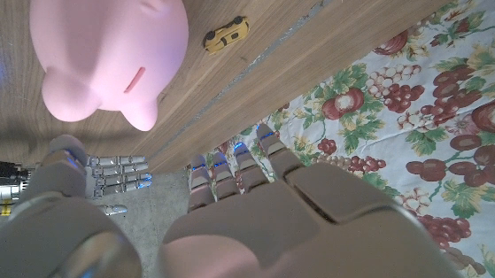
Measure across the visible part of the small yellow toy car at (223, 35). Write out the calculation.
Physical span ≈ 7.0 cm
Endpoints: (204, 46), (248, 23)
Span in pixels = √((248 - 204)² + (46 - 23)²) = 50 px
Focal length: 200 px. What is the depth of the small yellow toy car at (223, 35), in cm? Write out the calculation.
Distance = focal length × physical span / span in pixels = 200 × 7.0 / 50 = 28.0 cm
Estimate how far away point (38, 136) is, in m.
0.412
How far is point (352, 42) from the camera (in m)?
0.413
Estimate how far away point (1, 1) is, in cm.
19.1
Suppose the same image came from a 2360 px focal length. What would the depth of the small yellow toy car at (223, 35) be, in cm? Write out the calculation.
Distance = focal length × physical span / span in pixels = 2360 × 7.0 / 50 = 330.4 cm
